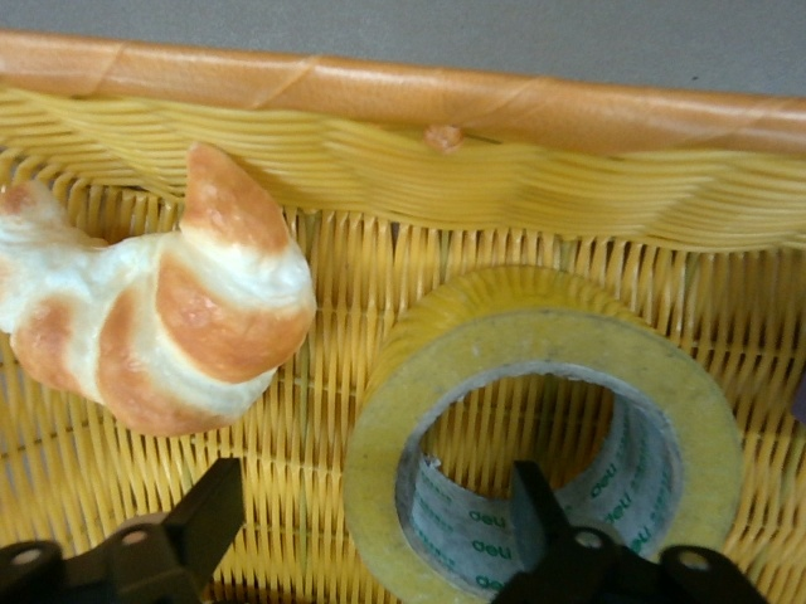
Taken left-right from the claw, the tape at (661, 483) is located 0.09 m right.
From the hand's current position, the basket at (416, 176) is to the right.
